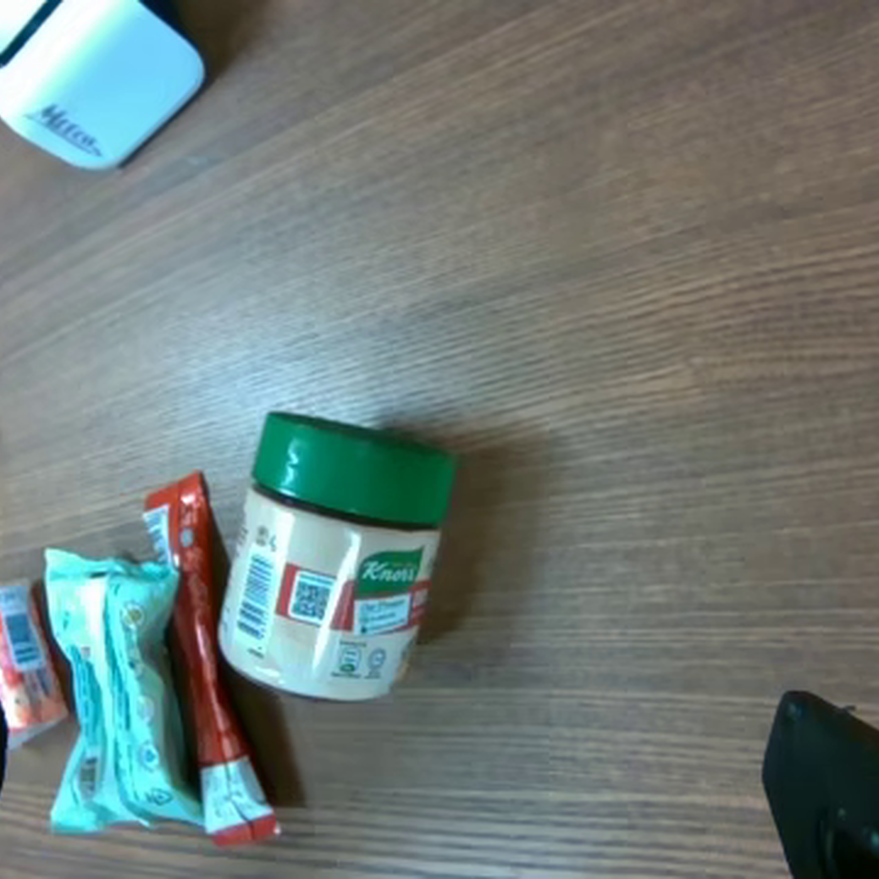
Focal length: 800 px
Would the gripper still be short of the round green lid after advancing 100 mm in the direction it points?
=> yes
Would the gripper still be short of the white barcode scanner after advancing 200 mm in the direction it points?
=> yes
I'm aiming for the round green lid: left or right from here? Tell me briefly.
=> Hmm, left.
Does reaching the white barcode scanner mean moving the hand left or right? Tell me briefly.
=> Left, judging by the image.
